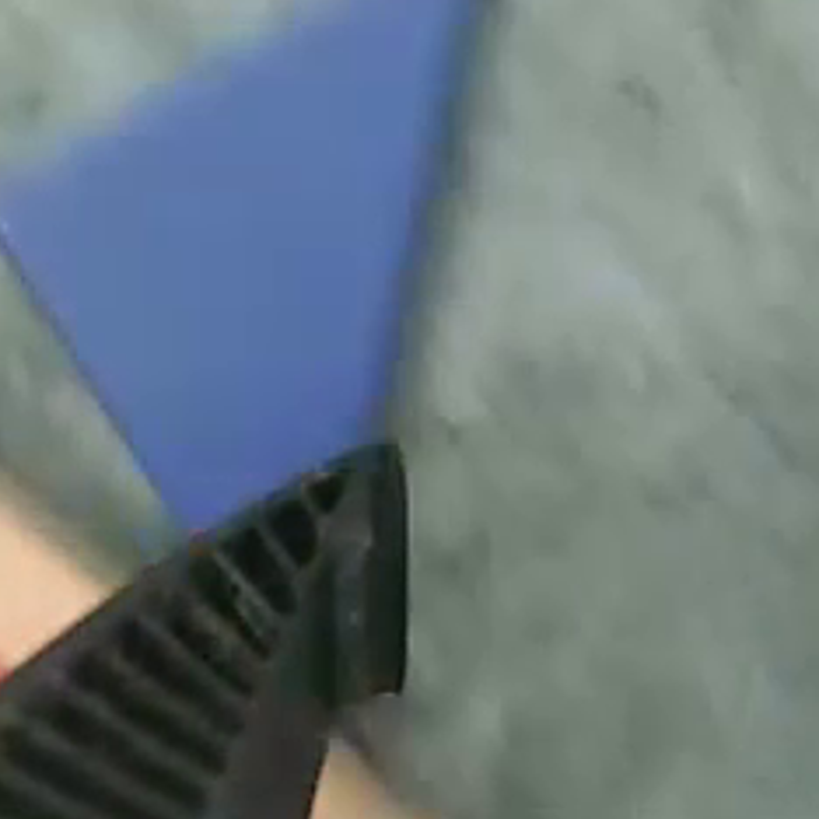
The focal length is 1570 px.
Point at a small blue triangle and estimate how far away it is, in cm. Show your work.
Pixel: (215, 250)
Endpoints: (230, 54), (402, 347)
Span in the image = √((402 − 230)² + (347 − 54)²) = 340 px
Real span ≈ 2.8 cm
Depth = focal length × real span ÷ span in the image = 1570 × 2.8 ÷ 340 = 12.9 cm
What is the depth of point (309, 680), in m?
0.110
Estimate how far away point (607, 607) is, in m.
0.143
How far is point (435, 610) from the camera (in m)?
0.141
